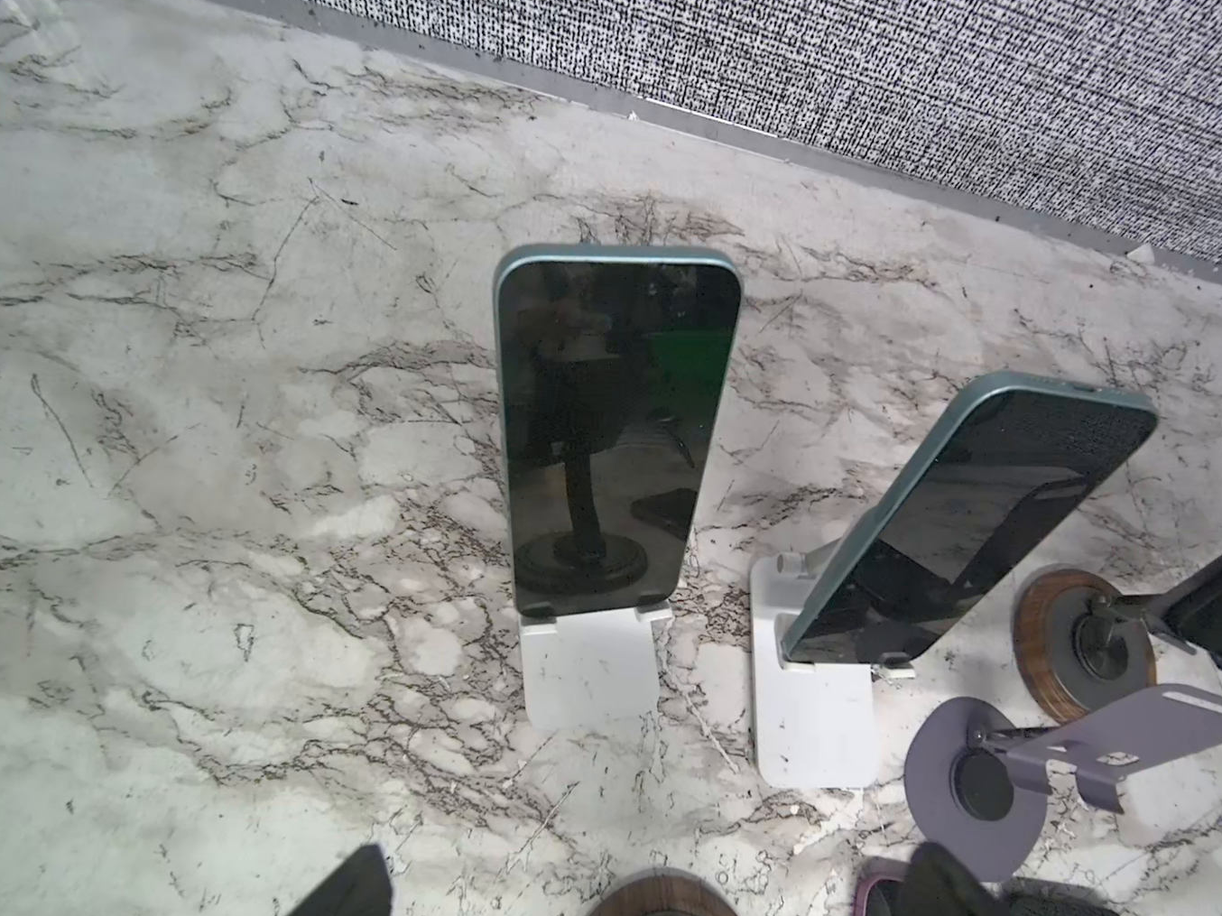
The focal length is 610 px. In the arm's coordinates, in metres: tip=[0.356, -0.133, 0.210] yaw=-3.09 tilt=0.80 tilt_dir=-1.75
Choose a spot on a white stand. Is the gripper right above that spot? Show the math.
White stand: at (592, 680)
Going straight down, the gripper lands at: (541, 780)
Gap right in the image ≈ 0.023 m
Gap up in the image ≈ 0.042 m
Image right, in the arm's axes = (cos(yaw), sin(yaw)) = (cos(-3.09), sin(-3.09)) = (-0.999, -0.052)
Image up, in the arm's axes = (-sin(yaw), cos(yaw)) = (0.052, -0.999)
Move = gap right × image right + gap up × image up = 0.023 × (-0.999, -0.052) + 0.042 × (0.052, -0.999) = (-0.021, -0.043) m
New position = tip + move = (0.356, -0.133) + (-0.021, -0.043) = (0.335, -0.176) m
Length of the move = √((-0.021)² + (-0.043)²) = 0.048 m
Lined up (within 0.02 m)? 0.048 ≥ 0.02, so no
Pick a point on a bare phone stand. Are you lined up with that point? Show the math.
Bare phone stand: at (976, 785)
Going straight down, the gripper lands at: (541, 780)
Gap right in the image ≈ 0.228 m
Gap up in the image ≈ -0.006 m
Image right, in the arm's axes = (cos(yaw), sin(yaw)) = (cos(-3.09), sin(-3.09)) = (-0.999, -0.052)
Image up, in the arm's axes = (-sin(yaw), cos(yaw)) = (0.052, -0.999)
Move = gap right × image right + gap up × image up = 0.228 × (-0.999, -0.052) + (-0.006) × (0.052, -0.999) = (-0.228, -0.006) m
New position = tip + move = (0.356, -0.133) + (-0.228, -0.006) = (0.128, -0.139) m
Length of the move = √((-0.228)² + (-0.006)²) = 0.228 m
Lined up (within 0.02 m)? 0.228 ≥ 0.02, so no
